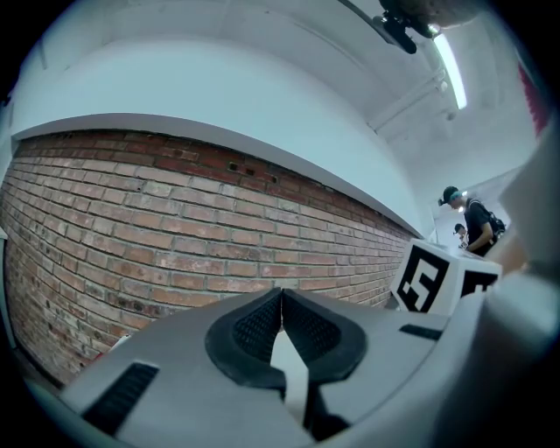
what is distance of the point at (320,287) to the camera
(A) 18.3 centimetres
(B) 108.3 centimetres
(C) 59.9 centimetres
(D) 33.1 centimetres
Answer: C
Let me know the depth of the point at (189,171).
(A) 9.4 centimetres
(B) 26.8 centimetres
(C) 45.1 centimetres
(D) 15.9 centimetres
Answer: C
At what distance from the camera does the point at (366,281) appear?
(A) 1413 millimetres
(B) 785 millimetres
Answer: B
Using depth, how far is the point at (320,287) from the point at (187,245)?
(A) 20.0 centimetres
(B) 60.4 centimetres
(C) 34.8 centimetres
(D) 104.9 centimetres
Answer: B
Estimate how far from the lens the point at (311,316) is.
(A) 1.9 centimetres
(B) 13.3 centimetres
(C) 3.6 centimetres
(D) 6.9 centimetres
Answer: D
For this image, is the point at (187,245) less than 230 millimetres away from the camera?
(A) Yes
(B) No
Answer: B
